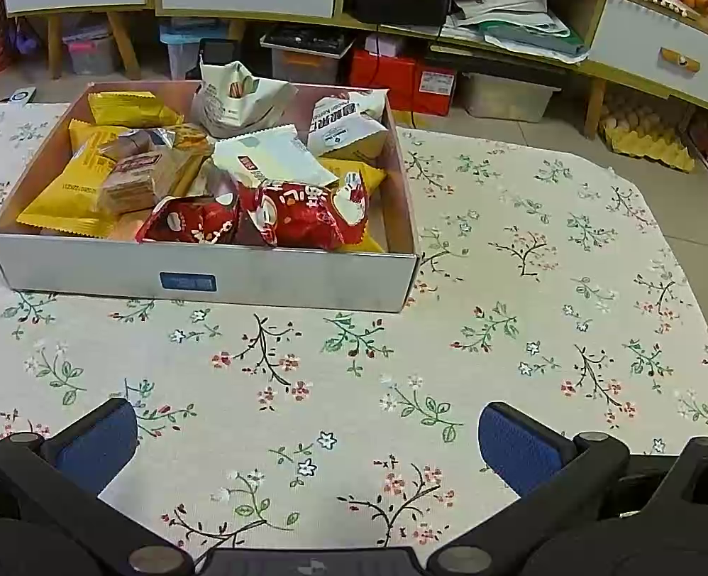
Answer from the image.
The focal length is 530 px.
spatial distance the brown pack at (130, 182) to the surface at (491, 278) (inches) ... 9.2
camera depth of the brown pack at (130, 182) (inches) ... 10.9
the surface at (679, 10) or the surface at (79, 288) in front ... surface at (79, 288)
depth to the surface at (577, 258) (inches) ... 14.7
the surface at (504, 437) depth (from camera) (inches) ... 4.7
further back: the surface at (491, 278) or the surface at (317, 204) ... surface at (491, 278)
